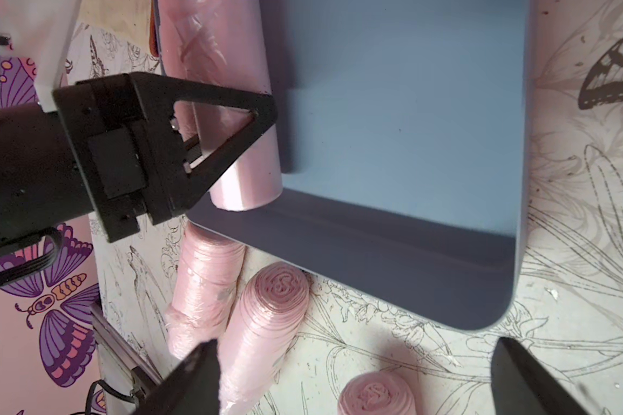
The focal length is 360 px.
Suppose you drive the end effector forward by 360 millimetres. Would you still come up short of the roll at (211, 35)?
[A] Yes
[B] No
B
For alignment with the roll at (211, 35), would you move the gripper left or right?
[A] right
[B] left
B
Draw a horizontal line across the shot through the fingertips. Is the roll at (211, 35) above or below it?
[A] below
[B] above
B
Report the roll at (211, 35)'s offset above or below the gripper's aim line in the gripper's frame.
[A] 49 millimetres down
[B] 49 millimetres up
B
